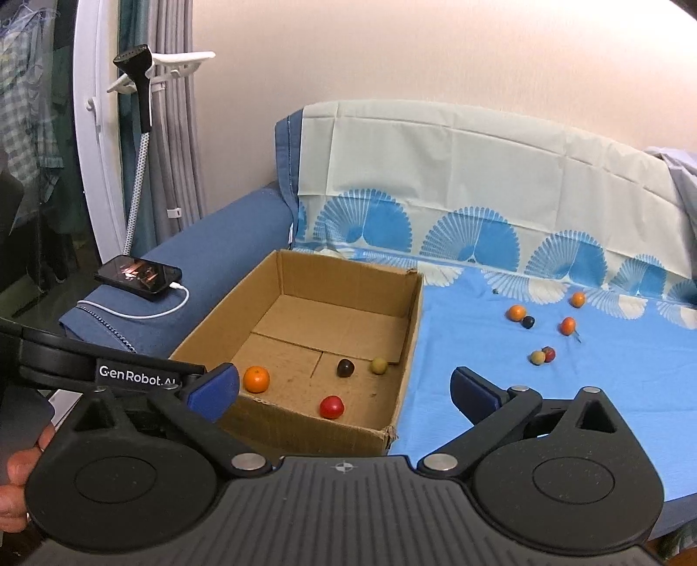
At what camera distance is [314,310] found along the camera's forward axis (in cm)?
61.7

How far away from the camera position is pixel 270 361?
19.71 inches

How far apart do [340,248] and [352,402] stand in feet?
1.659

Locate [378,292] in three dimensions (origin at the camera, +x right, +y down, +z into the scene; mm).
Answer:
(60, 3, 593)

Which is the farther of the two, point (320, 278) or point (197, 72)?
point (197, 72)

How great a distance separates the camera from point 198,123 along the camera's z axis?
39.68 inches

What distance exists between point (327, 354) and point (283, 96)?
83.6 centimetres

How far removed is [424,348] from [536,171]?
55.2 cm

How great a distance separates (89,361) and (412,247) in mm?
801

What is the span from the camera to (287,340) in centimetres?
54.5

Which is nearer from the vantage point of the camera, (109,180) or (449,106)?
(449,106)

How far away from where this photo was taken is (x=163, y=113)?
725mm

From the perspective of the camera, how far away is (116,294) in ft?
1.325

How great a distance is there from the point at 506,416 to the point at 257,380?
403 millimetres

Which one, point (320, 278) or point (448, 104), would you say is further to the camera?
point (448, 104)

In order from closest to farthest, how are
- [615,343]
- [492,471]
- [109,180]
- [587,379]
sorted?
[492,471] < [587,379] < [615,343] < [109,180]

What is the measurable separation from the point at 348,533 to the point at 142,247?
1.086 meters

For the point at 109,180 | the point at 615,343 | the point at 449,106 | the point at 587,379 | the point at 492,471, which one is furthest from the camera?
the point at 109,180

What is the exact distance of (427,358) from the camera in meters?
0.554

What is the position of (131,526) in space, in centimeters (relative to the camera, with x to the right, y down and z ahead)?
(-3.4, 3.7, 3.3)

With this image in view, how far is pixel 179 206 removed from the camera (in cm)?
100.6

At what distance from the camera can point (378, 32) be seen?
733mm

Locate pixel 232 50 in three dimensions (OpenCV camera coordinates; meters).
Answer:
(-0.384, -0.821, 0.841)
